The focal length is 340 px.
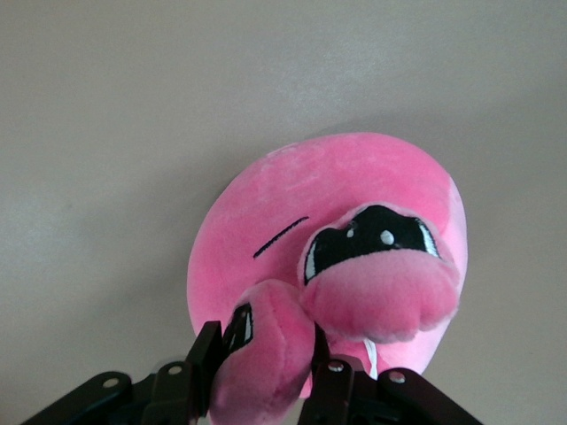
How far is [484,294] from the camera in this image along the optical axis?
30.8 cm

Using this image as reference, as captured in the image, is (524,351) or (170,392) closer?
(170,392)

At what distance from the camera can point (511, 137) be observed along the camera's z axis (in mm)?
277

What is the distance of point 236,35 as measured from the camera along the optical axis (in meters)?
0.26

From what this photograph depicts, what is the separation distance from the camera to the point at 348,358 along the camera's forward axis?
0.13 meters

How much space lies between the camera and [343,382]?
107 millimetres

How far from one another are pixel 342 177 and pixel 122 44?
199 mm

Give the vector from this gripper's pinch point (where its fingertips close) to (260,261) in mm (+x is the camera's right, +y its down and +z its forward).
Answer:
(-3, -34, 21)

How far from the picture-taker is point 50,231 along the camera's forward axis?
0.29 meters

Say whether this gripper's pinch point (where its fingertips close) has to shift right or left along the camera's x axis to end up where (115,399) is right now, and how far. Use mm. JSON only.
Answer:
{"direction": "left", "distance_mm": 41}

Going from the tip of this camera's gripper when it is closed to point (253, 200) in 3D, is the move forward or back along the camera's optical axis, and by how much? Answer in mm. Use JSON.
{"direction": "forward", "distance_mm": 35}

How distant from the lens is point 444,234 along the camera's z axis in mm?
186

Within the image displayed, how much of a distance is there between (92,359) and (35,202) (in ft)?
0.50

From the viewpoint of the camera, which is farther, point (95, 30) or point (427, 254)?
point (95, 30)

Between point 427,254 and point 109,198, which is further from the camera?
point 109,198

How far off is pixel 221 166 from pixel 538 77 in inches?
10.22

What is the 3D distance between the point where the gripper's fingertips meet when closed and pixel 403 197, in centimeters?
10.1

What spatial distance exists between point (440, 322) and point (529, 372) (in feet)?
0.93

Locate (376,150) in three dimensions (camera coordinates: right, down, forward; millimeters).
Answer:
(55, -38, 205)

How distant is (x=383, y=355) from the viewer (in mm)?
155

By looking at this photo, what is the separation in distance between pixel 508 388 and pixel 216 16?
0.42 m

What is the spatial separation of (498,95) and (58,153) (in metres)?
0.35

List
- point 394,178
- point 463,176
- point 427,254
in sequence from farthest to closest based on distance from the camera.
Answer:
point 463,176 > point 394,178 > point 427,254

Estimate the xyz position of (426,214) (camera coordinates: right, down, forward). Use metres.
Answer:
(0.074, 0.000, 0.180)

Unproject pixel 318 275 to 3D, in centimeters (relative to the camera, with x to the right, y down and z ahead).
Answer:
(1.4, 2.6, 14.4)

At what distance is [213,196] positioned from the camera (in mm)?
283

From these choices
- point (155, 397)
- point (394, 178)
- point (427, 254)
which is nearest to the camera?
point (155, 397)
